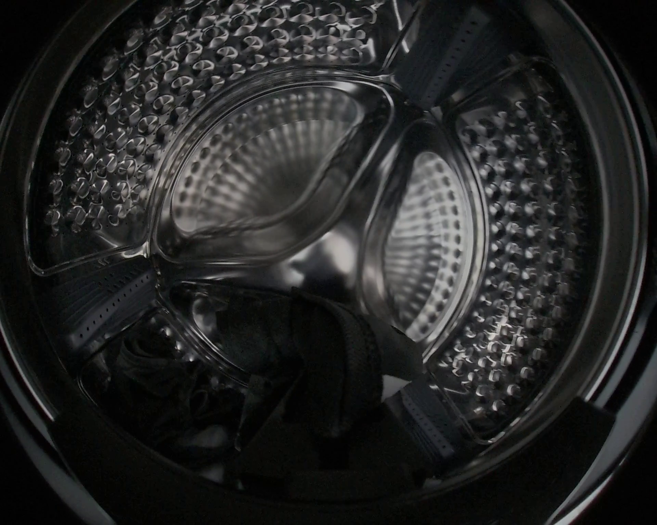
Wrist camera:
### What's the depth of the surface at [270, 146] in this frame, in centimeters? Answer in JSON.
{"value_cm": 19}

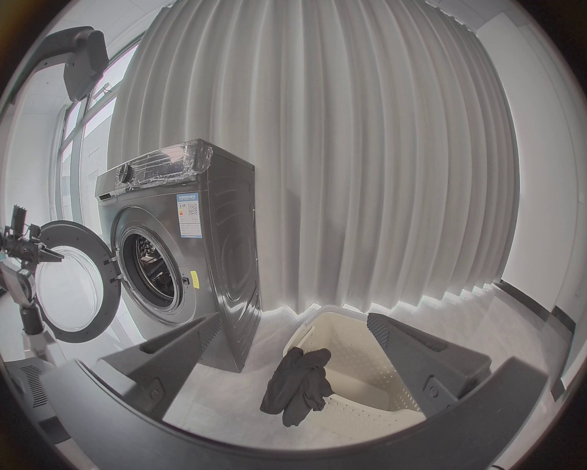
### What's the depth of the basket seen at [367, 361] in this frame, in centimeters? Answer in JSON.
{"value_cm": 44}

